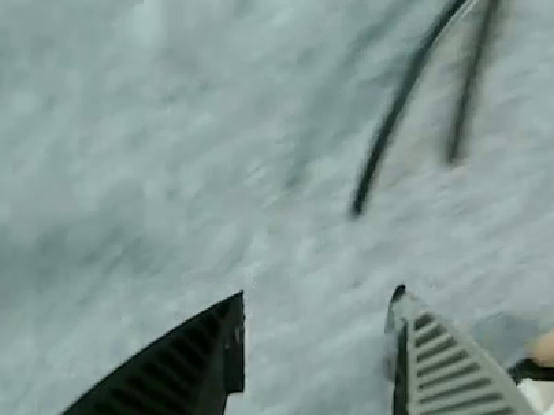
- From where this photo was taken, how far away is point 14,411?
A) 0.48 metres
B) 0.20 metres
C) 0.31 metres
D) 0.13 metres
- B
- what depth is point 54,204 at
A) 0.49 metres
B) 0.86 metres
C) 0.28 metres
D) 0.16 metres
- D
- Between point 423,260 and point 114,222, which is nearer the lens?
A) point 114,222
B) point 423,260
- A
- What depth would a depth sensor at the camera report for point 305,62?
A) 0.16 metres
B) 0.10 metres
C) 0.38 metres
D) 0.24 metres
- A
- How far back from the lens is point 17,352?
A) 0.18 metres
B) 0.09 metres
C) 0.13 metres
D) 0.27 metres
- A
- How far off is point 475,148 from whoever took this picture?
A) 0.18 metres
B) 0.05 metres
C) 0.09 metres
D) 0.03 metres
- A
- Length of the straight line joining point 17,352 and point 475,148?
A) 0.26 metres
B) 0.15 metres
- B
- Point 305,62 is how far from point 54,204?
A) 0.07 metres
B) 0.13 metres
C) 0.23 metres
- A
